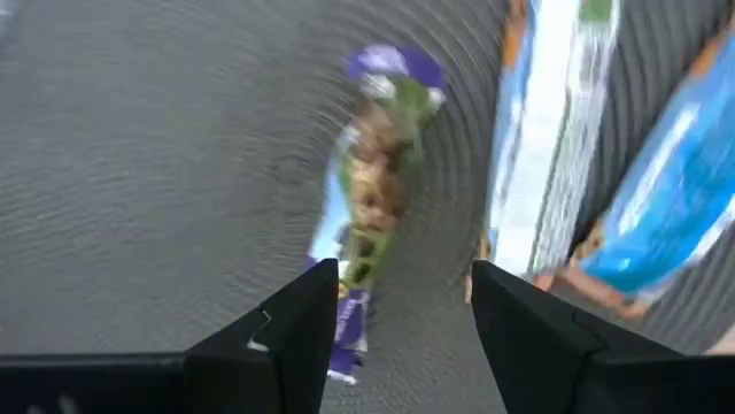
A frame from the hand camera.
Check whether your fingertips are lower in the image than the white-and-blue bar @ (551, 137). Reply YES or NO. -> YES.
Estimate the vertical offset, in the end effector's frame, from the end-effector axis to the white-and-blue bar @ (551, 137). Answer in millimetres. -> 36 millimetres up.
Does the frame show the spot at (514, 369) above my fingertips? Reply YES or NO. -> NO.
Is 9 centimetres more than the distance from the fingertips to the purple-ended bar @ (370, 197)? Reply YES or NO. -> YES.
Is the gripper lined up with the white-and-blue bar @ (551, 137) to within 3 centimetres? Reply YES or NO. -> NO.
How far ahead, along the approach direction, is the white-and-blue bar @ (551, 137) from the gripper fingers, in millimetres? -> Approx. 25 millimetres.
